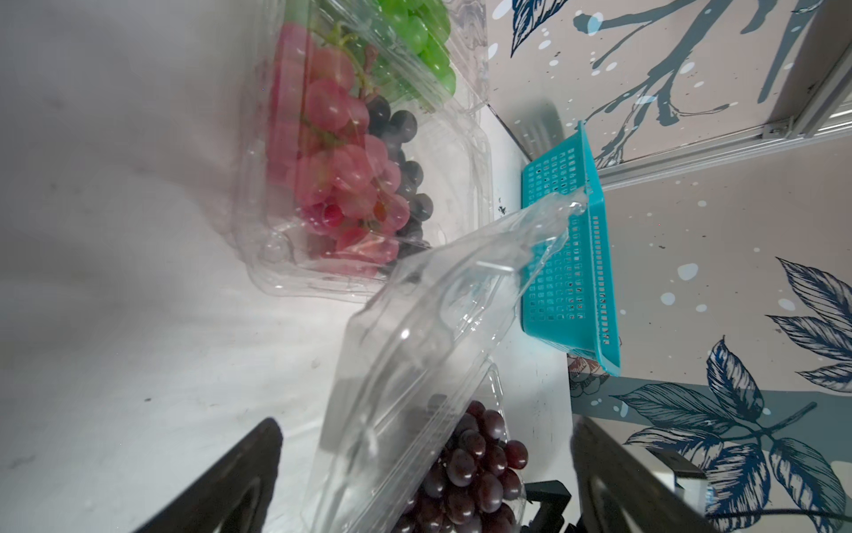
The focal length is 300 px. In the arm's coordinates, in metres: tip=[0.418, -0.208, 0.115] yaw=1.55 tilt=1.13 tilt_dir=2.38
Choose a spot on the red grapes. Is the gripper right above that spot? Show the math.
Red grapes: pixel (337, 185)
Going straight down, the gripper lands at: (264, 400)
Gap right in the picture: about -0.013 m, after correcting for the viewing angle (in raw pixels, the point is right of the landing spot)
Gap up in the picture: about 0.086 m
Picture right, in the arm's axes = (cos(yaw), sin(yaw)) = (cos(1.55), sin(1.55)) = (0.021, 1.000)
Picture up, in the arm's axes = (-sin(yaw), cos(yaw)) = (-1.000, 0.021)
Move = gap right * picture right + gap up * picture up = -0.013 * (0.021, 1.000) + 0.086 * (-1.000, 0.021) = (-0.086, -0.011) m
New position = tip + move = (0.418, -0.208) + (-0.086, -0.011) = (0.332, -0.219) m
Distance to move = sqrt((-0.086)^2 + (-0.011)^2) = 0.087 m
Lined up (within 0.02 m)? 0.087 >= 0.02, so no
